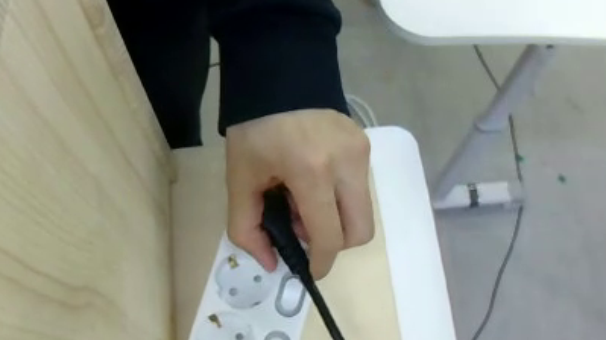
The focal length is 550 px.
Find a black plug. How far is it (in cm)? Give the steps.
Pixel: (277, 216)
Endpoints: (269, 190), (294, 273)
Span in pixels = √((294 - 269)² + (273 - 190)²) = 87 px
Real span ≈ 5.4 cm
Distance from the camera = focal length · real span / span in pixels = 550 · 5.4 / 87 = 34.1 cm
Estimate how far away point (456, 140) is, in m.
1.489
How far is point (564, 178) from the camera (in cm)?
145.4
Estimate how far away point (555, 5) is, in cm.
56.3
